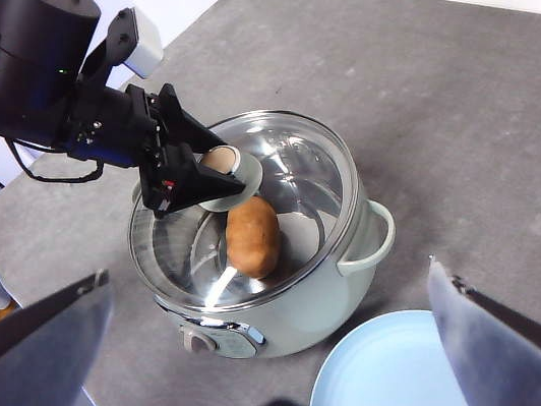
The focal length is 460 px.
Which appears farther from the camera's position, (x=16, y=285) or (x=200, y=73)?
(x=200, y=73)

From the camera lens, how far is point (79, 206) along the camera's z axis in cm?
73.2

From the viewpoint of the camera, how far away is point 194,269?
51.6 cm

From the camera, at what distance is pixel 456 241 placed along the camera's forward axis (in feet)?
1.653

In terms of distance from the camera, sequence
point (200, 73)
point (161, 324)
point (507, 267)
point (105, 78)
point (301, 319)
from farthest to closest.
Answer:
point (200, 73) > point (161, 324) > point (507, 267) > point (301, 319) > point (105, 78)

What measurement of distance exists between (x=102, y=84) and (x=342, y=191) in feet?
0.747

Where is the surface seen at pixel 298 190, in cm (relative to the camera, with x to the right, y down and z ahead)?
(3.3, -1.5, 54.3)

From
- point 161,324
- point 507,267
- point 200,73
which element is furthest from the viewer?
point 200,73

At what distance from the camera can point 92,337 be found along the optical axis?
0.379 feet

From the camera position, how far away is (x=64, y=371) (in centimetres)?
10.5

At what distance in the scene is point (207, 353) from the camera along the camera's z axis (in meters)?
0.520

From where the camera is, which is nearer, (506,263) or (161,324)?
(506,263)

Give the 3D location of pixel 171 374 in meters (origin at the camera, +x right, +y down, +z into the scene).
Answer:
(-0.111, 0.192, 0.519)

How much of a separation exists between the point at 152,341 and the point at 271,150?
0.878 ft

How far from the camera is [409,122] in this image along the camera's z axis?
622 mm

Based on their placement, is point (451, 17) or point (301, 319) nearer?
point (301, 319)

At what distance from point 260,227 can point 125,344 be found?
0.237 meters

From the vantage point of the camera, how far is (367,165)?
603 millimetres

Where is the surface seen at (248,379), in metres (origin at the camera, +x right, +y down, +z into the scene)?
(-0.023, 0.186, 0.489)

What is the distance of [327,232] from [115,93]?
274mm

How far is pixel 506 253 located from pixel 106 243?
520 mm

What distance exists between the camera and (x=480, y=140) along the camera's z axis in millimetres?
568

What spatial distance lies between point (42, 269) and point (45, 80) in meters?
0.454
